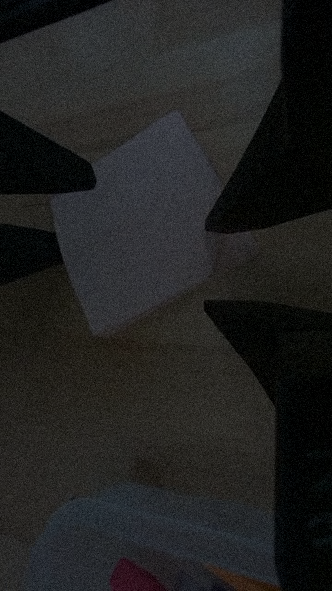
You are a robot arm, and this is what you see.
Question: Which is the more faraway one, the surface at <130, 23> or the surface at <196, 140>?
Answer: The surface at <130, 23>

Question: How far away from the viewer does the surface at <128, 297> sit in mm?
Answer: Approximately 135 millimetres

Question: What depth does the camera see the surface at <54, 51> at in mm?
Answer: Approximately 190 millimetres

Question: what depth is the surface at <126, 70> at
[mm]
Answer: Approximately 165 millimetres

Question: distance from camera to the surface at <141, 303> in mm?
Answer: Approximately 133 millimetres

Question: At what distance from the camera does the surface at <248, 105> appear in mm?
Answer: Approximately 134 millimetres

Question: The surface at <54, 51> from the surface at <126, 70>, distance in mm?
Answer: Approximately 64 millimetres

